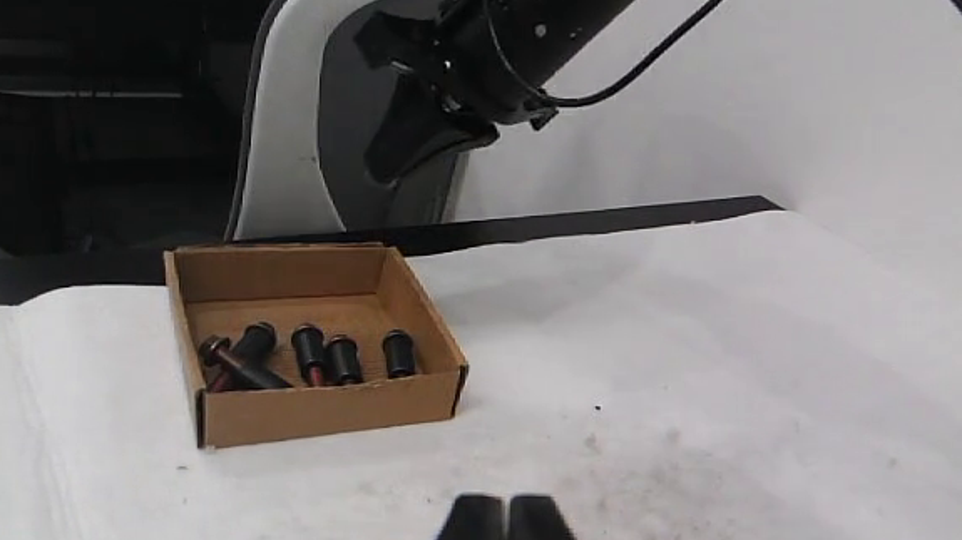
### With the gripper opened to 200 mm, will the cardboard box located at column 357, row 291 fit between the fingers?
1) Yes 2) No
1

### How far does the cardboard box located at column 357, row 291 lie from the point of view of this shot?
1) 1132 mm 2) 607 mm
2

